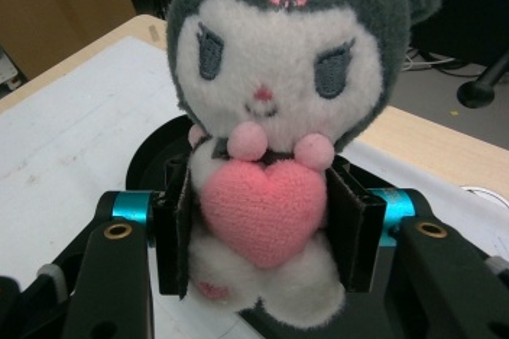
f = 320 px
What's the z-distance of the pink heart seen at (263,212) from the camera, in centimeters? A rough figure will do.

Roughly 7 cm.

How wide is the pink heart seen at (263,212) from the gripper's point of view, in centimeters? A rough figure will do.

My estimate is 3 cm.

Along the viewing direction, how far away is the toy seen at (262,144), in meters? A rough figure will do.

Maybe 0.08 m.

